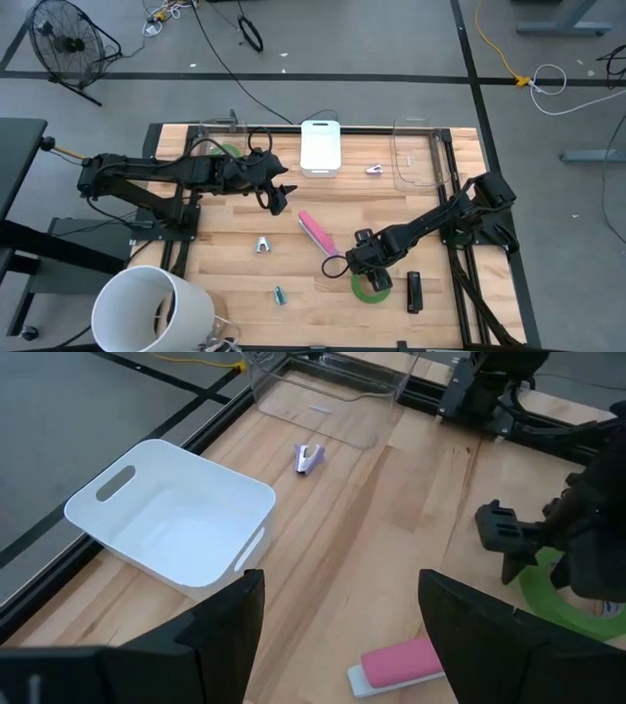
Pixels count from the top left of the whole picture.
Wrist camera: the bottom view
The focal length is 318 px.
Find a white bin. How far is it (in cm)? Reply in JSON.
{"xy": [176, 523], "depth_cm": 41.5}
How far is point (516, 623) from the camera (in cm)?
6.7
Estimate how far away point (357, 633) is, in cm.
35.1
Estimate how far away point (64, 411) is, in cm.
182.4
